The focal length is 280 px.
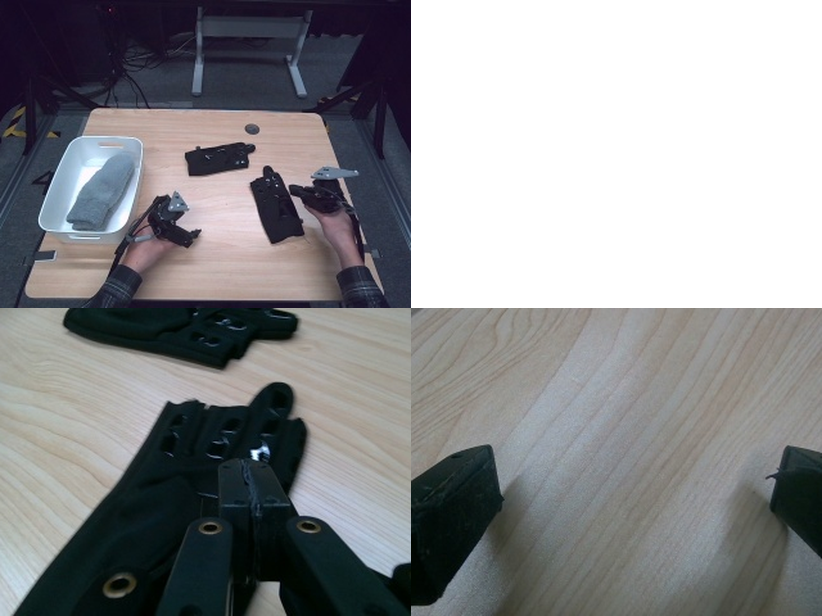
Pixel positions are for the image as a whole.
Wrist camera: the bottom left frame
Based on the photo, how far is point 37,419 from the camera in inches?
8.69

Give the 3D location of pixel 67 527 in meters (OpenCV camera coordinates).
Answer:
(-0.081, 0.039, 0.166)

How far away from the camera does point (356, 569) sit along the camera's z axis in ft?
0.17

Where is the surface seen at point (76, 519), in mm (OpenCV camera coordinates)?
(-76, 34, 169)

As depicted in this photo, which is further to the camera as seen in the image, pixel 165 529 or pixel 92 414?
pixel 92 414

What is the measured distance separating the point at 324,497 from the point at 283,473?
0.093 ft

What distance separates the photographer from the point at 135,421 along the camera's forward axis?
0.21 m

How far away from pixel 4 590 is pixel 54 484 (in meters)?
0.06

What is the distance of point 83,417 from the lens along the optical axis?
8.51 inches

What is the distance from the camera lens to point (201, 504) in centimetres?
15.0

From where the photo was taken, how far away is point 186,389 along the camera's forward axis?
22.1cm

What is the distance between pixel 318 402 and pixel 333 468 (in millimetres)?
57

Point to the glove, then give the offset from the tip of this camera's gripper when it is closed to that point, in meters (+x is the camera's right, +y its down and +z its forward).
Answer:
(158,520), offset (-0.038, 0.024, 0.033)

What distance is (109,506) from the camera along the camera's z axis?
16.3cm

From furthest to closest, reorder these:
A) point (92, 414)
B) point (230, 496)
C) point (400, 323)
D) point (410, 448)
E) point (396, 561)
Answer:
point (400, 323), point (92, 414), point (410, 448), point (396, 561), point (230, 496)

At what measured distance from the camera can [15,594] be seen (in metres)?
0.15

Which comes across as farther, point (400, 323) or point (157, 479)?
point (400, 323)

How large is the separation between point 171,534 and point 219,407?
0.09 m
